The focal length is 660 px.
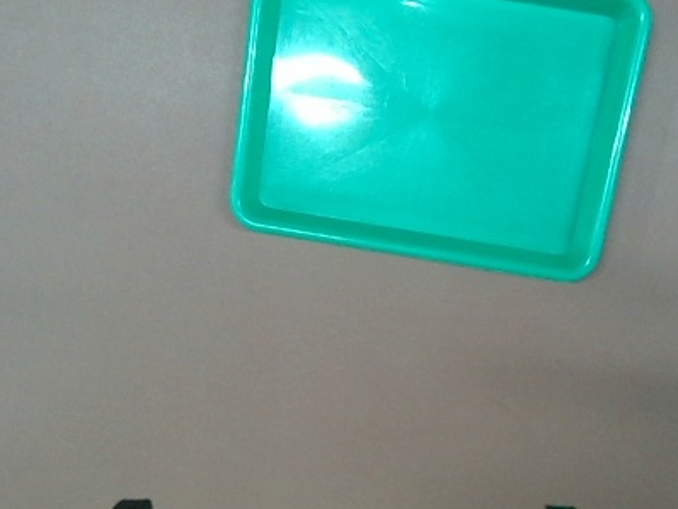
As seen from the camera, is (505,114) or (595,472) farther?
(595,472)

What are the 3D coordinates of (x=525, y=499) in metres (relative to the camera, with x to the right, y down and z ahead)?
(0.189, 0.249, 0.642)

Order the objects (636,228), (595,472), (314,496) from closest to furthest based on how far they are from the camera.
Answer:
(636,228) < (595,472) < (314,496)

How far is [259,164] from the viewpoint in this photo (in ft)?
2.053

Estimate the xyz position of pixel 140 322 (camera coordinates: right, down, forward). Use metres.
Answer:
(-0.195, 0.068, 0.667)

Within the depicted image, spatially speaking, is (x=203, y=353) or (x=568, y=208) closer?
(x=568, y=208)

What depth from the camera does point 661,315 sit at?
598mm

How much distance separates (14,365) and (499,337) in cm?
49.1

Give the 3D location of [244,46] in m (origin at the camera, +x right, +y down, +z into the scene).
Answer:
(-0.084, -0.186, 0.613)

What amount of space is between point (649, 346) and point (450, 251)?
21.5 centimetres

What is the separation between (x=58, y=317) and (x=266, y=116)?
291mm

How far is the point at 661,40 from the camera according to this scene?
0.563 m

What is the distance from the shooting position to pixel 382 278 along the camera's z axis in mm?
627

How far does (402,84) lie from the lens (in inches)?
23.55

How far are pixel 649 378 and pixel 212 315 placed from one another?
1.409ft

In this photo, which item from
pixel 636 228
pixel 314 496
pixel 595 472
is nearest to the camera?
pixel 636 228

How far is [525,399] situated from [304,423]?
22.1 centimetres

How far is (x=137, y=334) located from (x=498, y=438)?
14.71 inches

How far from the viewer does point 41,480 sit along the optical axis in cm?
70.9

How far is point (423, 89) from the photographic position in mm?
597

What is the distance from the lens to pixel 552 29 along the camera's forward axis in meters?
0.574

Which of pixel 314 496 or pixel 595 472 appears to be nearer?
pixel 595 472

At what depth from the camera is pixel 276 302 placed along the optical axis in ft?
2.115
